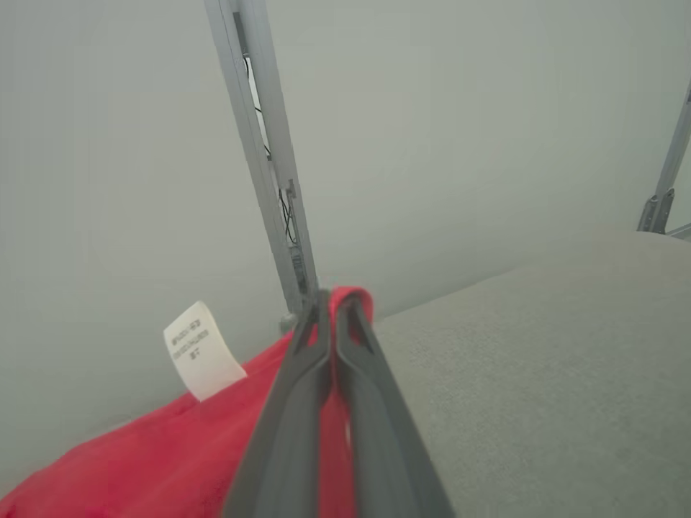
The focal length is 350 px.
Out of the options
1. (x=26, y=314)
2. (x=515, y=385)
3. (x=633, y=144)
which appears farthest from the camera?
(x=633, y=144)

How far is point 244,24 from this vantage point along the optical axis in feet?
1.58

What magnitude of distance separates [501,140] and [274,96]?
1.491ft

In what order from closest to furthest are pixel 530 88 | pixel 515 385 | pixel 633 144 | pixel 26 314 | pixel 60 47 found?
1. pixel 515 385
2. pixel 60 47
3. pixel 26 314
4. pixel 530 88
5. pixel 633 144

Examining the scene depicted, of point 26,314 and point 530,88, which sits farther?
point 530,88

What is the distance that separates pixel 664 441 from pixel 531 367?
123mm

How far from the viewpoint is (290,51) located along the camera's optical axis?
1.693 ft

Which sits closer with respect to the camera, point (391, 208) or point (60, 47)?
point (60, 47)

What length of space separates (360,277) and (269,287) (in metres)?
0.19

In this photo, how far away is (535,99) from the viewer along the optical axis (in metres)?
0.70

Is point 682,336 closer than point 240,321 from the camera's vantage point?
Yes

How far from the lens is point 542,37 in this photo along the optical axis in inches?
25.67

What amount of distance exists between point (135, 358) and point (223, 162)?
14.84 inches

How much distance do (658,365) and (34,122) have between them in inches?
30.92

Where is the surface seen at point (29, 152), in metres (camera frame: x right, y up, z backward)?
(-0.402, 0.137, -0.434)

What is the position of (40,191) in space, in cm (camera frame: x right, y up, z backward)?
(-40.6, 9.1, -45.4)

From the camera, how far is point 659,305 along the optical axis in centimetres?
47.3

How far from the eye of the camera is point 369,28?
54.2 cm

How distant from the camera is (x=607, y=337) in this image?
42.1 centimetres

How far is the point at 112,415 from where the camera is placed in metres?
0.63

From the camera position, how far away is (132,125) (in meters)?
0.47

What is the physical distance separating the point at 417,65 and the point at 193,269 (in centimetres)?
50.0

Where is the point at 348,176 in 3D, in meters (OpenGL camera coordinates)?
(0.006, 0.144, -0.631)
